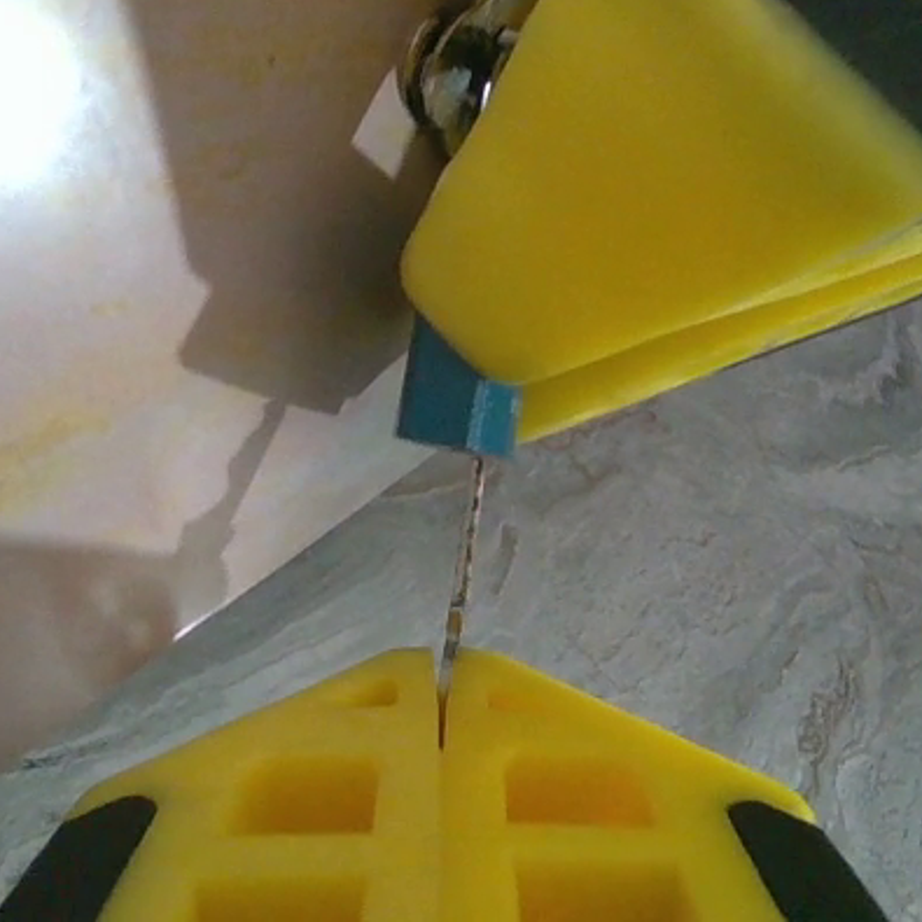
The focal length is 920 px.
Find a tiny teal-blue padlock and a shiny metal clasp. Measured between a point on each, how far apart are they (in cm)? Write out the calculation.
Tiny teal-blue padlock: pixel (461, 414), depth ≈ 8.0 cm
Shiny metal clasp: pixel (475, 47), depth ≈ 8.6 cm
Difference across the image ≈ 3.4 cm
Depth difference = 8.6 - 8.0 = 0.6 cm
Total distance = sqrt(difference across the image^2 + depth difference^2) = sqrt(3.4^2 + 0.6^2) = 3.5 cm
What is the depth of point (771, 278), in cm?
6.7
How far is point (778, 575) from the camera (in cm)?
32.4
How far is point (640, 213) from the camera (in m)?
0.068
